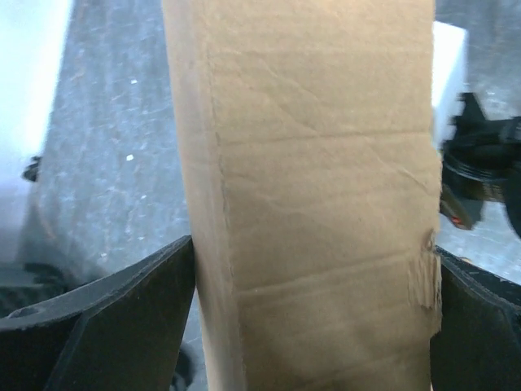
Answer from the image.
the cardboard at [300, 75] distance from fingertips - 0.08 m.
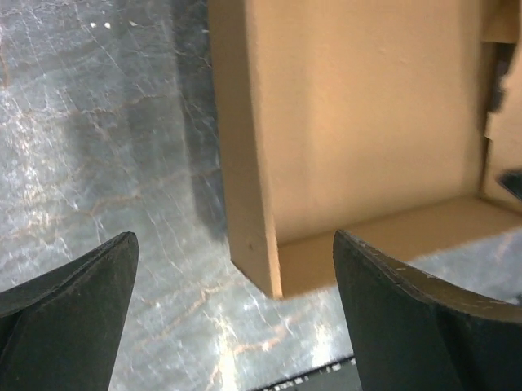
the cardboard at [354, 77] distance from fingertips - 0.16 m.
